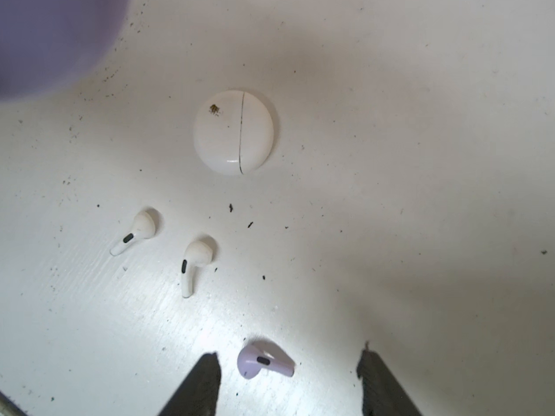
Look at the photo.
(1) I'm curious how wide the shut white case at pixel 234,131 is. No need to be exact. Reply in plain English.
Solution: About 5 cm.
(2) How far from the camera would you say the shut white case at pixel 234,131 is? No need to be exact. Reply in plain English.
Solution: The depth is 17 cm.
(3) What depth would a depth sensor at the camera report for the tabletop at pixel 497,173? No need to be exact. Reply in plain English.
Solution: Estimated at 18 cm.
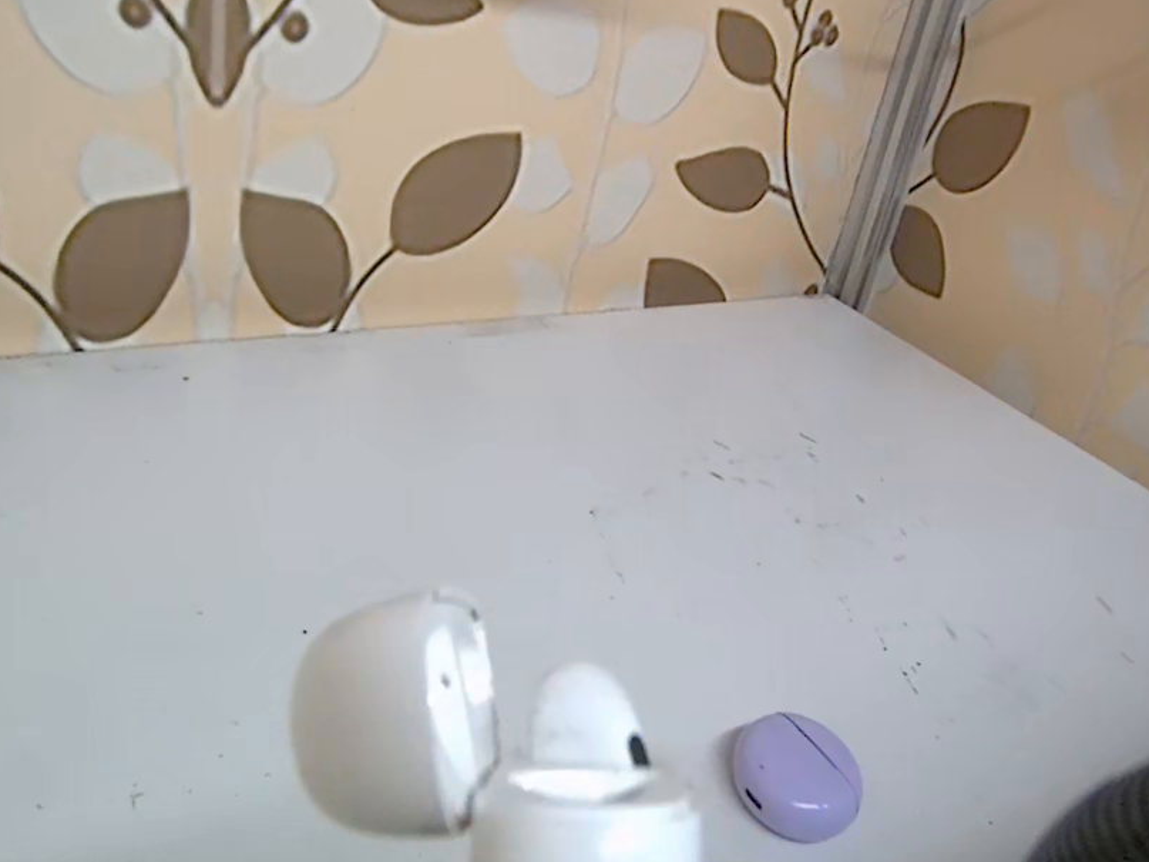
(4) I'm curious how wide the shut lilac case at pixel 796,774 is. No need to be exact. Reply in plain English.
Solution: About 5 cm.
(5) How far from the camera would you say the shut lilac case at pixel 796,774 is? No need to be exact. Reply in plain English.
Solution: The depth is 36 cm.
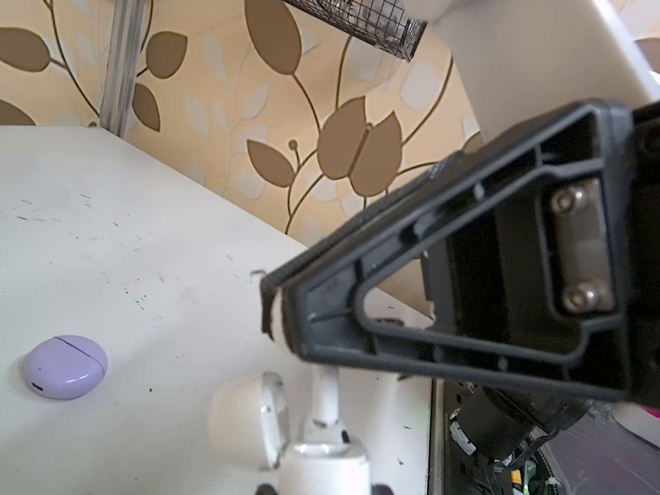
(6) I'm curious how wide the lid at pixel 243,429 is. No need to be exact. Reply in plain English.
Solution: About 2 cm.
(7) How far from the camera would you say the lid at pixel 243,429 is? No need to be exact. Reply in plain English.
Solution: The depth is 8 cm.
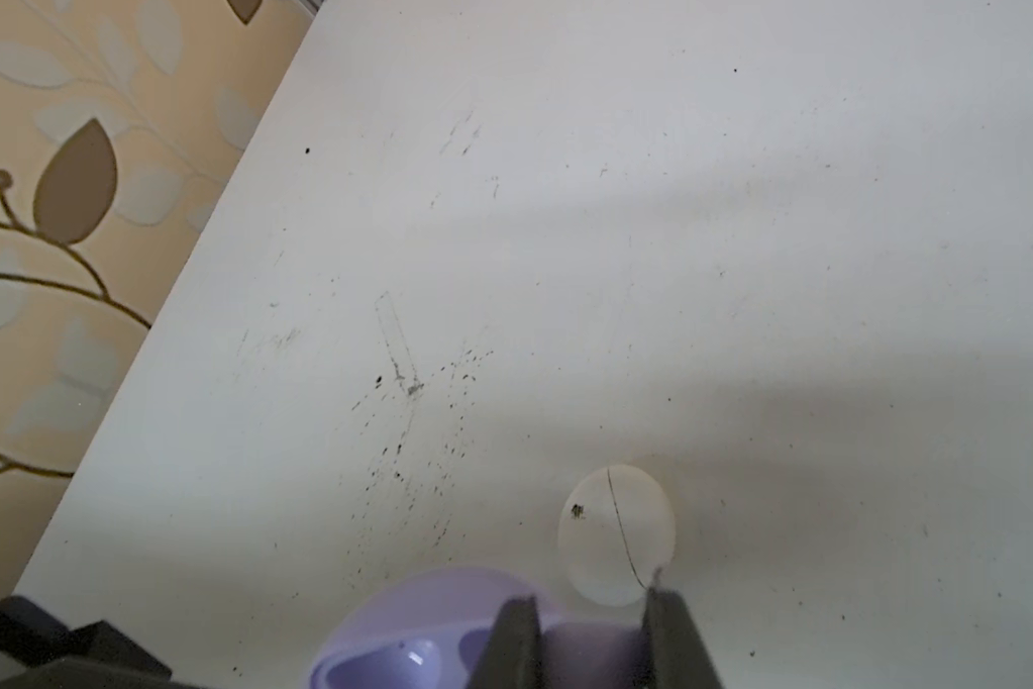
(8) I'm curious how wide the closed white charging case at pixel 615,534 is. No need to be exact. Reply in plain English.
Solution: About 5 cm.
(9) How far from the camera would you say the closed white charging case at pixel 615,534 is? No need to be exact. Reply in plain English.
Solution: The depth is 26 cm.
